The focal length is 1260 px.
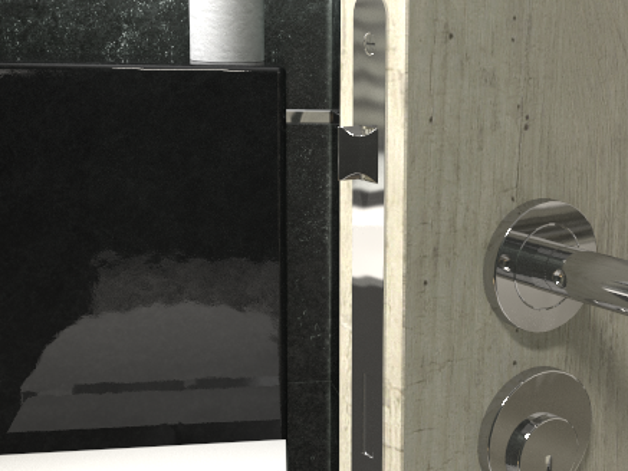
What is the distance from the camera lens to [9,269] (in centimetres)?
231

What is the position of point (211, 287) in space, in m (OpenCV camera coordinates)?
(-0.17, 0.09, 2.33)

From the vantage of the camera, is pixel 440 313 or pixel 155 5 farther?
pixel 155 5

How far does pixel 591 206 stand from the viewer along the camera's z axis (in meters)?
0.59

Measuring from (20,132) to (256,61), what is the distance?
0.41m

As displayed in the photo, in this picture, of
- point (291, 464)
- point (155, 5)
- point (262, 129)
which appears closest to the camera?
point (262, 129)

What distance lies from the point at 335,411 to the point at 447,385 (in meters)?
2.04

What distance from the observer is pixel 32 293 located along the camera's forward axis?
2.32 meters

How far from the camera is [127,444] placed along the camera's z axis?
7.83 ft

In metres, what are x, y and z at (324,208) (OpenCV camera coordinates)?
(0.02, -0.05, 2.55)

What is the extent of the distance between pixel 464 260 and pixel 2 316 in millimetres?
1873

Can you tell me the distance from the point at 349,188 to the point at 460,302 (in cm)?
7

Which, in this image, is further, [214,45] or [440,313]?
[214,45]

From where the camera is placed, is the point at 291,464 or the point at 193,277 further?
the point at 291,464

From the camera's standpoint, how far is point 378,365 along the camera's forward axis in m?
0.56

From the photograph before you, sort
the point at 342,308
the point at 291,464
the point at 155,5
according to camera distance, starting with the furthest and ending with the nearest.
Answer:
the point at 291,464
the point at 155,5
the point at 342,308

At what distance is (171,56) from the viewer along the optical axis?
242cm

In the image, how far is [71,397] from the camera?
2.36 meters

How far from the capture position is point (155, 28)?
247cm

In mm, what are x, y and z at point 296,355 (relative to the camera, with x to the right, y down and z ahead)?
(-30, 240, 2612)

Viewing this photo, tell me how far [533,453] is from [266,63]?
1.77 meters

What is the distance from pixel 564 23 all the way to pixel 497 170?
7 centimetres

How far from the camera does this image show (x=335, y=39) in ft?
7.99
